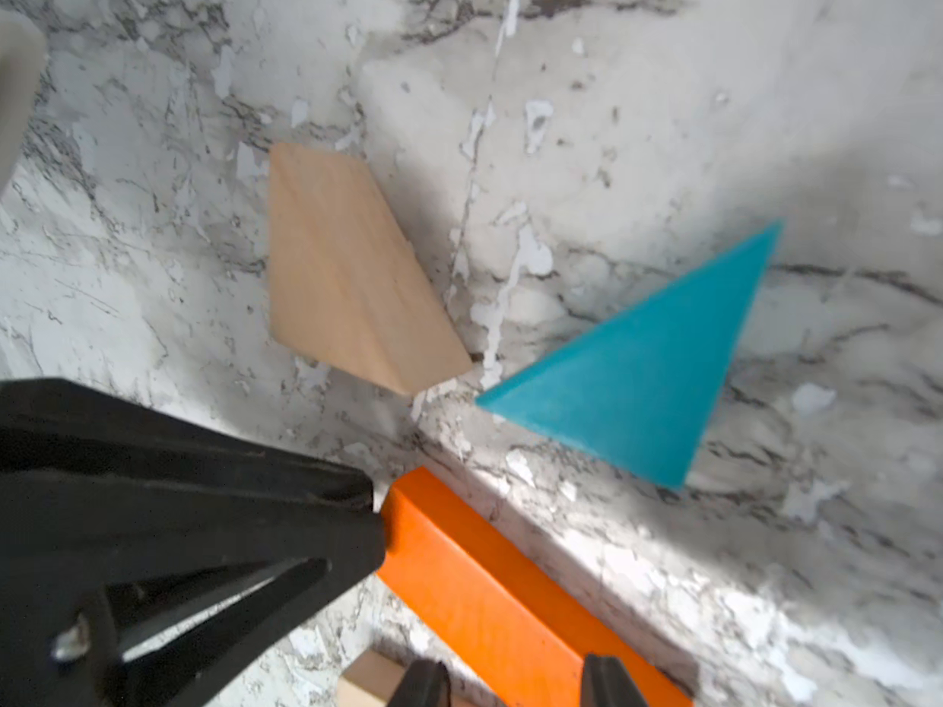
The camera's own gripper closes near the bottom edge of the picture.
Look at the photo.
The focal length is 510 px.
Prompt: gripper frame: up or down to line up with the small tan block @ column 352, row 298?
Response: up

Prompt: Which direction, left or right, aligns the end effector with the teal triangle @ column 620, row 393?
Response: right

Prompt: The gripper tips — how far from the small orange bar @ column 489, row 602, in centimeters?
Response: roughly 3.0 centimeters

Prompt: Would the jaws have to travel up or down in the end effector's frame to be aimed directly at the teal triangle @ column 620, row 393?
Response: up

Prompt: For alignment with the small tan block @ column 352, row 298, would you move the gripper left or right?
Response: left

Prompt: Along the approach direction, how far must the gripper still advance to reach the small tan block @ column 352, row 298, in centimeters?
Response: roughly 4.1 centimeters

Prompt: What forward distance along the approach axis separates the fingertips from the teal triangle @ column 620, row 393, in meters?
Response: roughly 0.012 meters

